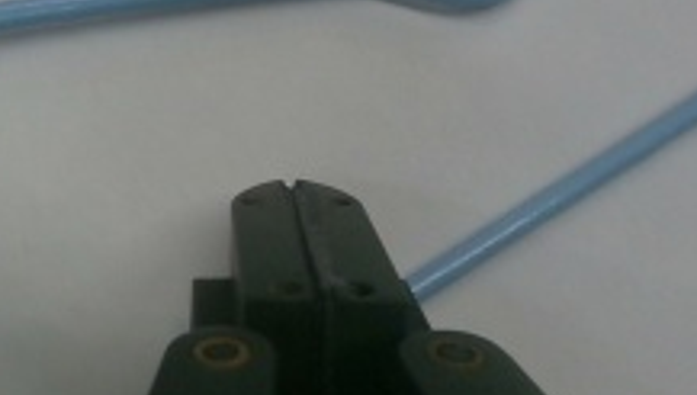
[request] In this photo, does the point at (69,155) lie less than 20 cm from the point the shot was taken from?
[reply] yes
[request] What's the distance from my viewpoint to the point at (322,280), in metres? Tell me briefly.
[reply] From the viewpoint of this photo, the point at (322,280) is 0.075 m away.
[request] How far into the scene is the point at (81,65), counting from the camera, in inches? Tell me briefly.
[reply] The distance from the camera to the point at (81,65) is 4.5 in.
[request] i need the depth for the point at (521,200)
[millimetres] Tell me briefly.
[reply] The camera sees the point at (521,200) at a depth of 122 mm.
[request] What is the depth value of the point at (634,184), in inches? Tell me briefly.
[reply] The range from the camera to the point at (634,184) is 4.9 in.
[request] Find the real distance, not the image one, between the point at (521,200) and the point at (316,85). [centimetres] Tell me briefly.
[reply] From the point at (521,200) to the point at (316,85) it is 3.9 cm.
